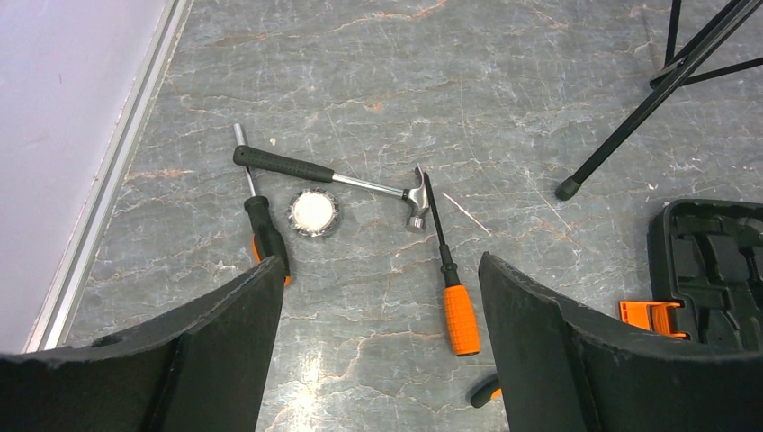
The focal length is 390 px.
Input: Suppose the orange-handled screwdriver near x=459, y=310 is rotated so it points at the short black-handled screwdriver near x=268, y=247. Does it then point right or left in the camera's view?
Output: left
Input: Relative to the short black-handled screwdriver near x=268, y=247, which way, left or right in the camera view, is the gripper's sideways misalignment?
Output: right
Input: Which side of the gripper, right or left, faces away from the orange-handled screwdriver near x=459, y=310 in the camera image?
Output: left
